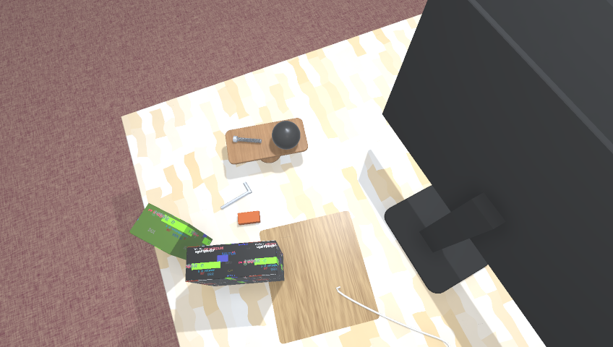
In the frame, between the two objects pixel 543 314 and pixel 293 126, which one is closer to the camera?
pixel 543 314

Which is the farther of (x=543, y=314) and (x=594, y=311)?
(x=543, y=314)

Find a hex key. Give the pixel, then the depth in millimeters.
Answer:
(239, 196), 826 millimeters

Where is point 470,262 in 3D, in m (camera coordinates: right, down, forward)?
(0.377, 0.203, 0.767)

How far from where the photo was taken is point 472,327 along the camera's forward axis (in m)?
0.728

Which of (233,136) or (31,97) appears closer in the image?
(233,136)

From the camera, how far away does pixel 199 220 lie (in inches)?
32.03

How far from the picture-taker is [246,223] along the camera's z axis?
796 mm

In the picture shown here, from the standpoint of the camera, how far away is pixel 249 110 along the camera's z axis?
922 mm

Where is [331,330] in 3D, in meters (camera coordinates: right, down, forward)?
(0.054, 0.340, 0.726)

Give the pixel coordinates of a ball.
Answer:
(285, 134)

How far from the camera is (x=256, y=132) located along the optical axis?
0.818 metres

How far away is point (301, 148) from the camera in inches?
31.61

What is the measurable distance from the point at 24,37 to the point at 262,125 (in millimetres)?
1850

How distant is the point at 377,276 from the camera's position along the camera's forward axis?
76.6cm

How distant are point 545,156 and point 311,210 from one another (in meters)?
0.512

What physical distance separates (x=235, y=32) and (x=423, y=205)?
1490 millimetres

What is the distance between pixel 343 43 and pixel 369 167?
40.4 centimetres

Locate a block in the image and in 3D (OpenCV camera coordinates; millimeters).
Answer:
[249, 217], at (-137, 106, 798)

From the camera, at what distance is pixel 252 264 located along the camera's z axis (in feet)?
1.920
